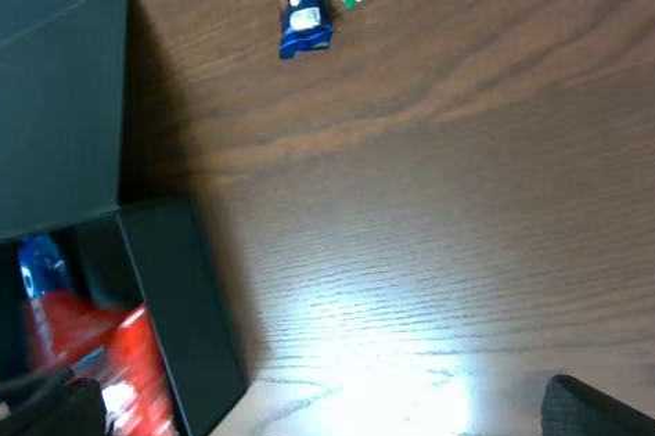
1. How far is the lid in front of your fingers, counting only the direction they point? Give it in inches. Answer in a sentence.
Ignoring sideways offset, the lid is ahead of the fingertips along the gripper's axis by 9.9 in.
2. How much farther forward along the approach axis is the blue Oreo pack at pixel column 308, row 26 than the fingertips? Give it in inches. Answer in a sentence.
In the gripper's forward direction, the gap from the tips to the blue Oreo pack at pixel column 308, row 26 measures 9.5 in.
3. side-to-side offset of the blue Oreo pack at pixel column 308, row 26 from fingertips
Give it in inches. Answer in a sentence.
I need to move sideways to line up with the blue Oreo pack at pixel column 308, row 26, and the move is 0.3 in to the left.
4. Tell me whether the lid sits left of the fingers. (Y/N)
Y
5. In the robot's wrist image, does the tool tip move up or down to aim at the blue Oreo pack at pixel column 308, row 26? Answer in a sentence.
Per the wrist feed, pointing the jaws at the blue Oreo pack at pixel column 308, row 26 needs a move up.
